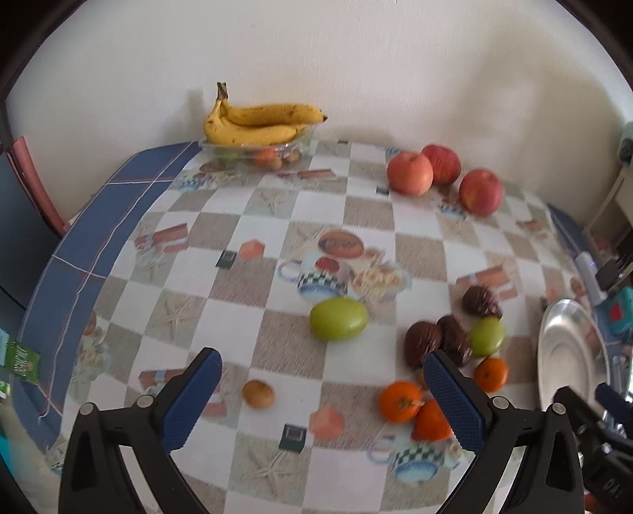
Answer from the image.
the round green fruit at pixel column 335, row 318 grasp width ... 5 centimeters
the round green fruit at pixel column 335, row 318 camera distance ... 20 centimeters
